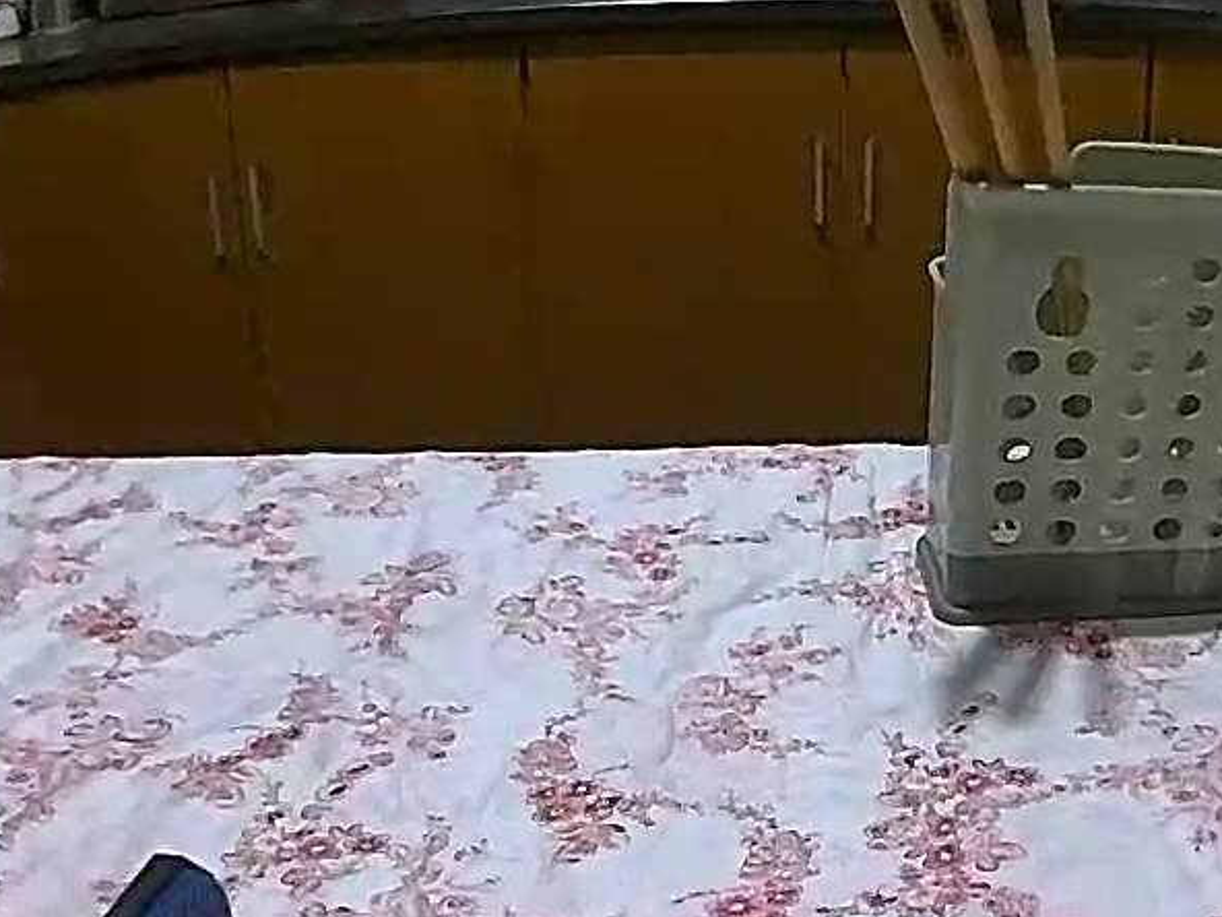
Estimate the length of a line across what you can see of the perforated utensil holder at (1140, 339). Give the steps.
Real span ≈ 15.8 cm
Edge pixels: (1134, 617), (1158, 145)
Span in pixels = √((1158 − 1134)² + (617 − 145)²) = 473 px
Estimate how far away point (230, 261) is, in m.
1.523
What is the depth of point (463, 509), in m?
0.482
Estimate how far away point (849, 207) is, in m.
1.523
